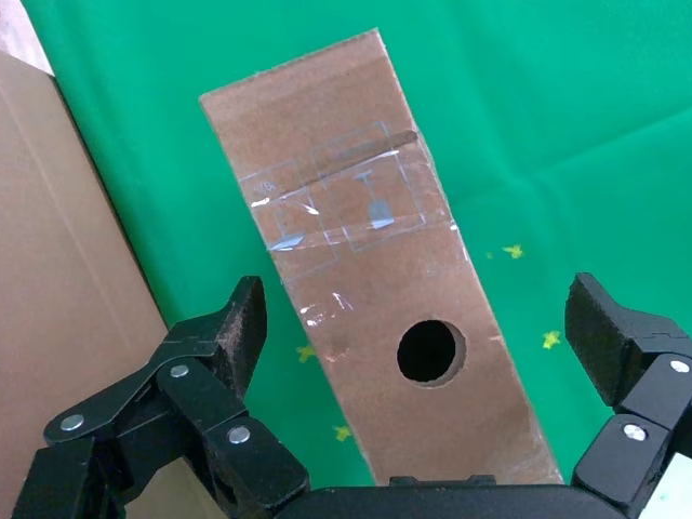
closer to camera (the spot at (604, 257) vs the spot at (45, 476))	The spot at (45, 476)
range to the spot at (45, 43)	336 mm
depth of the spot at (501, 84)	353 mm
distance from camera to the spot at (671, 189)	368 mm
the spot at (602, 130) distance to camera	360 mm
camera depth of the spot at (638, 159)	364 mm
